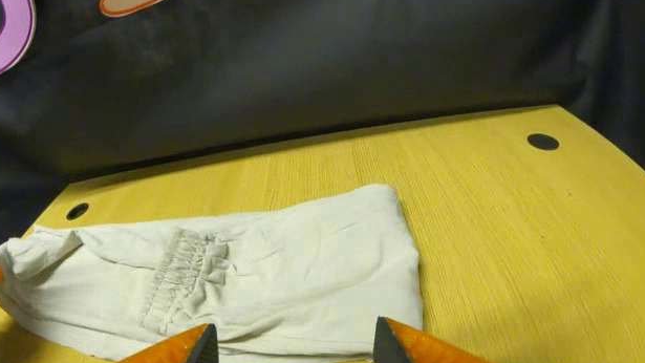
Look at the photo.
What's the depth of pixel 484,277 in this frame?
About 25.6 cm
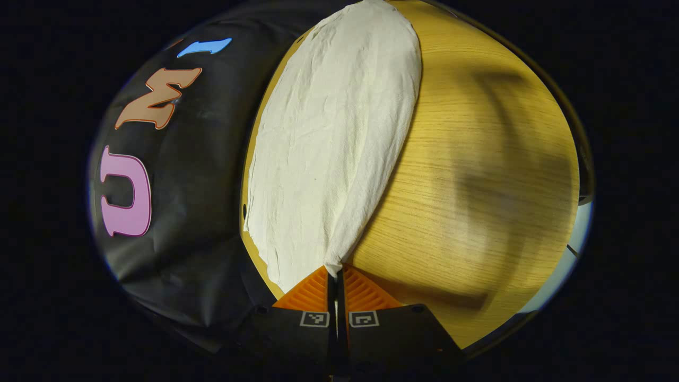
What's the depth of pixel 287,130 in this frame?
About 23.3 cm
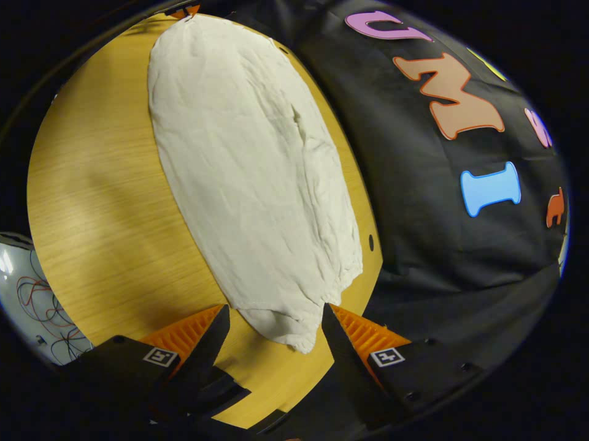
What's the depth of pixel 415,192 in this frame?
About 56.9 cm
